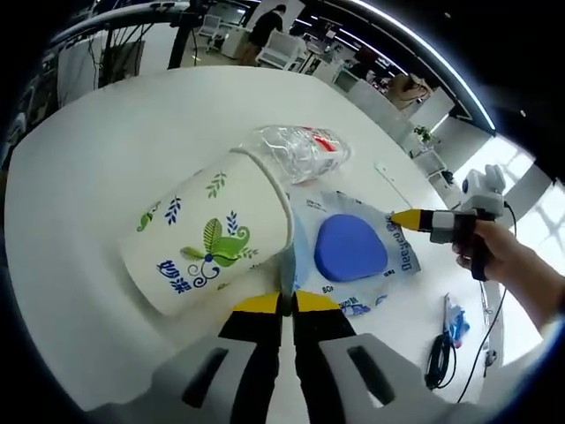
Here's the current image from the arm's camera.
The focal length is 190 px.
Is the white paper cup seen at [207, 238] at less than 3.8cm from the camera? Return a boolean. false
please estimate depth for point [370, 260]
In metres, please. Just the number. 0.183
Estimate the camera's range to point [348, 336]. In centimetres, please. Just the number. 6.1
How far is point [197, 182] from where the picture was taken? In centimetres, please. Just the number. 8.0
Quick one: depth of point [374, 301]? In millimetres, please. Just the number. 160
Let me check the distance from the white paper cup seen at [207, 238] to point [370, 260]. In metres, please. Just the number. 0.172
